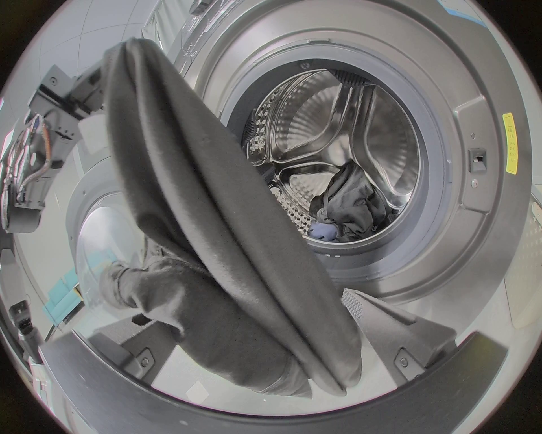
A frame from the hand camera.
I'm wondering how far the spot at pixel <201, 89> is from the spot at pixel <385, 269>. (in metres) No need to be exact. 0.38 metres
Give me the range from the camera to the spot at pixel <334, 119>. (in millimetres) 333 millimetres
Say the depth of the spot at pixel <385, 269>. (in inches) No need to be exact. 6 inches
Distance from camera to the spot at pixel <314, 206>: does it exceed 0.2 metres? yes
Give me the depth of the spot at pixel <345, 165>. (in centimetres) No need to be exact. 37 centimetres
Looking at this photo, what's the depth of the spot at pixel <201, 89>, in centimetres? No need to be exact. 18 centimetres
